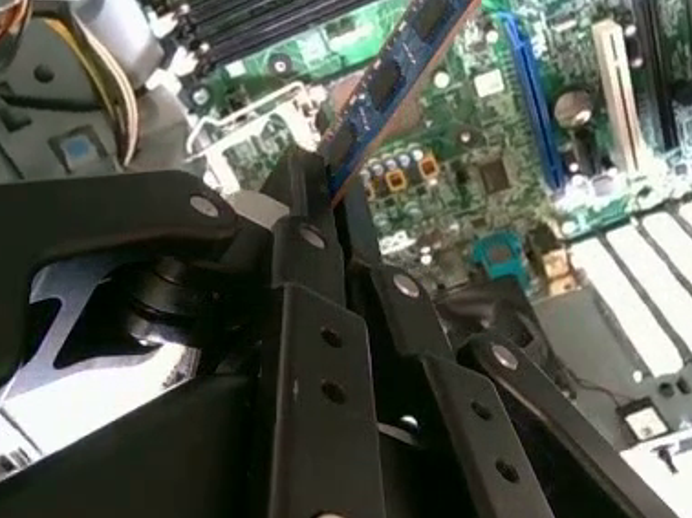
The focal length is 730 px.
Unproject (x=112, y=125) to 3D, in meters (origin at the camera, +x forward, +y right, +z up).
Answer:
(0.357, -0.119, 0.068)

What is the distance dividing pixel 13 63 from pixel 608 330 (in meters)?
0.328

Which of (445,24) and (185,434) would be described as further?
(445,24)

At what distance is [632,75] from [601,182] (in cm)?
6.2

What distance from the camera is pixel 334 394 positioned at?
8.5 cm

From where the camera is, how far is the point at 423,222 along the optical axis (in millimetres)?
415

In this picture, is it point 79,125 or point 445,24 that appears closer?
point 445,24

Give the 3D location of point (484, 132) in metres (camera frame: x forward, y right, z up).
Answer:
(0.387, 0.073, 0.067)

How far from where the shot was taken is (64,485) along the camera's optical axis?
0.064 m

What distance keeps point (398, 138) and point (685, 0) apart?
0.154 meters

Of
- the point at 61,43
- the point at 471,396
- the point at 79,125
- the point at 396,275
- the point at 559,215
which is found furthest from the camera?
the point at 559,215

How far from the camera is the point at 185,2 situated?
12.92 inches

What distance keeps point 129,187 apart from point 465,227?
0.333 metres

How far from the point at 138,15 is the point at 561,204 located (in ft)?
0.823

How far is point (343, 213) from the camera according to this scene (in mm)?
140

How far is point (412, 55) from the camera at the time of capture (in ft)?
0.466

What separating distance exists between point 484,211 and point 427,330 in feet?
1.019

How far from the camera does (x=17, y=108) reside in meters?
0.362

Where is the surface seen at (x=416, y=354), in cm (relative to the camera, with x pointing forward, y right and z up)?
(10.3, 1.0, -1.3)

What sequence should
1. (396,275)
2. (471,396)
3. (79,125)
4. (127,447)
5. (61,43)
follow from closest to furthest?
1. (127,447)
2. (471,396)
3. (396,275)
4. (61,43)
5. (79,125)

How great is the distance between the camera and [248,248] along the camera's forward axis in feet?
0.379

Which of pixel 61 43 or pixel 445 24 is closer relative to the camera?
pixel 445 24

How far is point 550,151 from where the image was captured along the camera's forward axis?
38.6 cm
